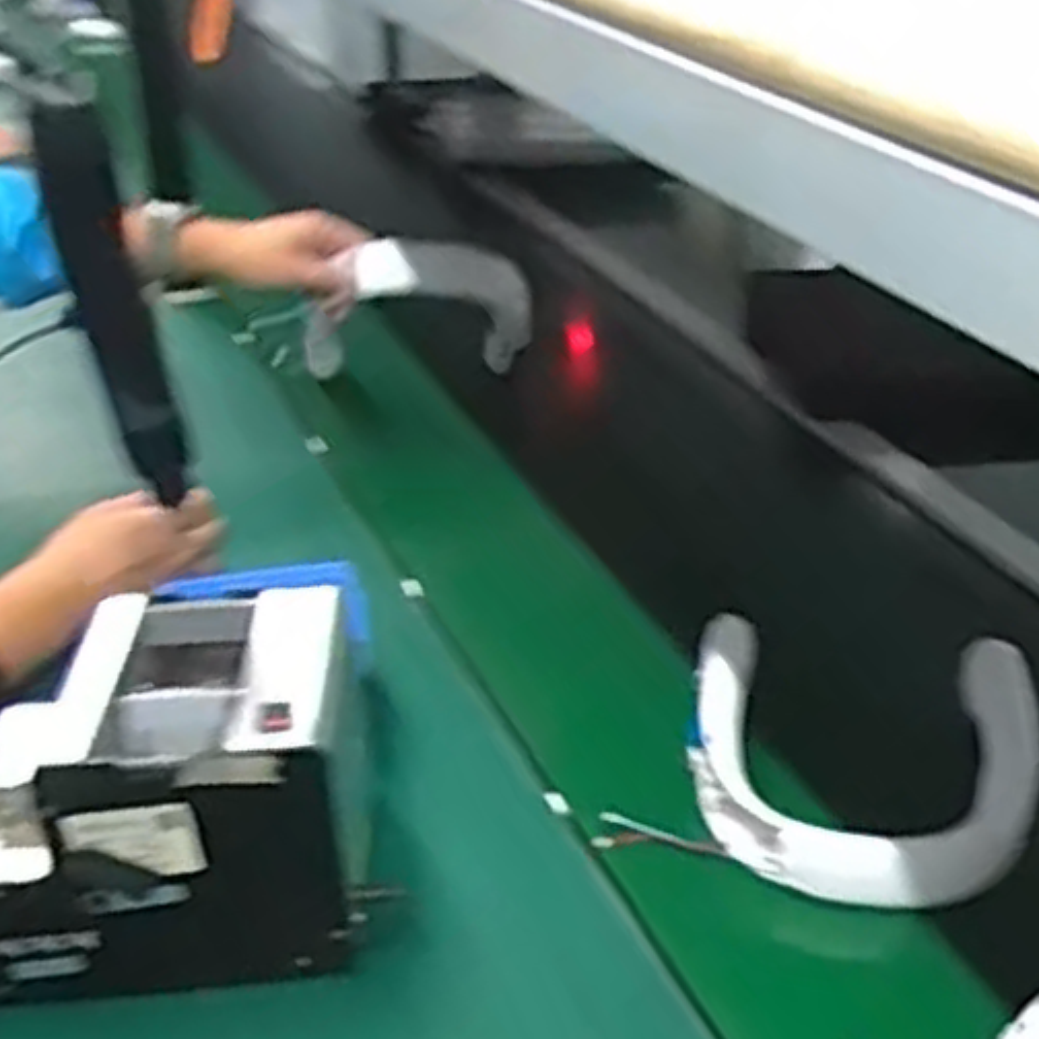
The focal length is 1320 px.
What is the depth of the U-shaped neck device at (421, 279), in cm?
114.8
